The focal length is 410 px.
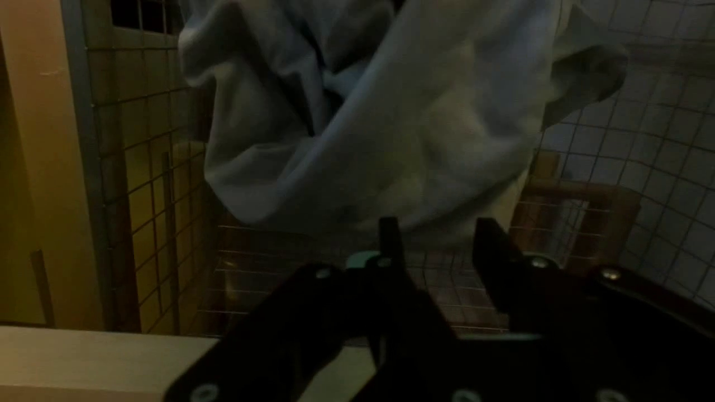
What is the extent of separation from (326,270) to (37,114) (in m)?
0.241

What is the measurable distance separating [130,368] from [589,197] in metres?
0.498

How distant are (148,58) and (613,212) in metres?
0.506

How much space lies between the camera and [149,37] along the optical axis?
315mm

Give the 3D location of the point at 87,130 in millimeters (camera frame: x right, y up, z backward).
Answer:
(-174, 46, -262)

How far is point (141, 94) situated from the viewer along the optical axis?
12.40 inches

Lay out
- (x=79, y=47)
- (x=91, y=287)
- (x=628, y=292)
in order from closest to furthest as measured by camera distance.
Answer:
(x=628, y=292)
(x=79, y=47)
(x=91, y=287)

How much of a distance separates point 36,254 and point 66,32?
0.543ft

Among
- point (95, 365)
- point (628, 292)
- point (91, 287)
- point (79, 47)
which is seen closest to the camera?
point (628, 292)

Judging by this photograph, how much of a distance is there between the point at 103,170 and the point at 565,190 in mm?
480

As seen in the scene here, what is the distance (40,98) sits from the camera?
0.817ft

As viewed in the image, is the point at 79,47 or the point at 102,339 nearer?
the point at 102,339

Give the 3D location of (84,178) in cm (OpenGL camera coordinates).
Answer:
(-18.0, 1.6, -26.8)

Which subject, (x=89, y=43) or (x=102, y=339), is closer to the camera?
(x=102, y=339)

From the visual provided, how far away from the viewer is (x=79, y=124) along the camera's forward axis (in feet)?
0.849

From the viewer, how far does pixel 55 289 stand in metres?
0.297

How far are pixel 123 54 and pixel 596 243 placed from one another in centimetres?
52.7

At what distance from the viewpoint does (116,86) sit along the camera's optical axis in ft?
0.924

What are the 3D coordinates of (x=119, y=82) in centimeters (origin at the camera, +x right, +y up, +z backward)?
(-16.7, 8.3, -28.4)

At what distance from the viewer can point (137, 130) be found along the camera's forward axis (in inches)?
12.44

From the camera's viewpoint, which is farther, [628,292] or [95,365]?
[95,365]

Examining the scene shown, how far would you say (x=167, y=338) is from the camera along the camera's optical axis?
7.57 inches

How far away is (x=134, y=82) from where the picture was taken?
0.996 feet
